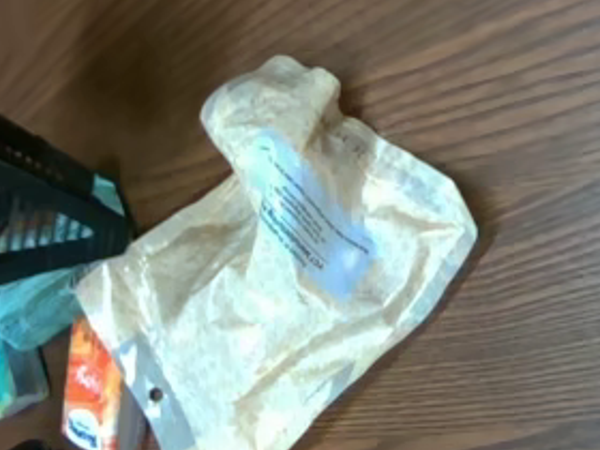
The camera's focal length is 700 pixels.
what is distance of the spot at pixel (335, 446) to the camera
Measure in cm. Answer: The spot at pixel (335, 446) sits about 33.3 cm away.
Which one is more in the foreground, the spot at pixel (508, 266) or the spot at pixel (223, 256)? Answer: It looks like the spot at pixel (508, 266) is nearer.
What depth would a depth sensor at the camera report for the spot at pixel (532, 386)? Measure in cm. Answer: About 26.9 cm from the camera.
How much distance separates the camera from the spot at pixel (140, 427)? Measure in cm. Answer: That's 41.5 cm.
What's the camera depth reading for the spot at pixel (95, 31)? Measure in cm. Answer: It's roughly 43.7 cm from the lens.
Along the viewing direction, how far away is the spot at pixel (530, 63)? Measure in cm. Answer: Estimated at 26.4 cm.
